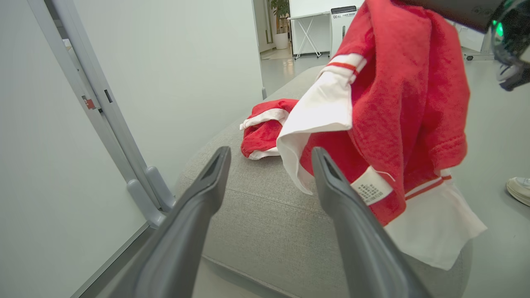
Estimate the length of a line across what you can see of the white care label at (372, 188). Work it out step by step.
True size ≈ 2.3 cm
Opposite edges: (360, 176), (382, 198)
Size in the image = √((382 - 360)² + (198 - 176)²) = 31 px
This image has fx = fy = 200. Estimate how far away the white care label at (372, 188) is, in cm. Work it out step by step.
Depth = focal length × true size / size in the image = 200 × 2.3 / 31 = 14.8 cm
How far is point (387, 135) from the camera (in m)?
0.132
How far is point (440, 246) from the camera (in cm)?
21.4
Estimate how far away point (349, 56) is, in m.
0.148
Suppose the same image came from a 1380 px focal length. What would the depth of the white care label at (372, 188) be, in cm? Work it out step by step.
Depth = focal length × true size / size in the image = 1380 × 2.3 / 31 = 102.4 cm
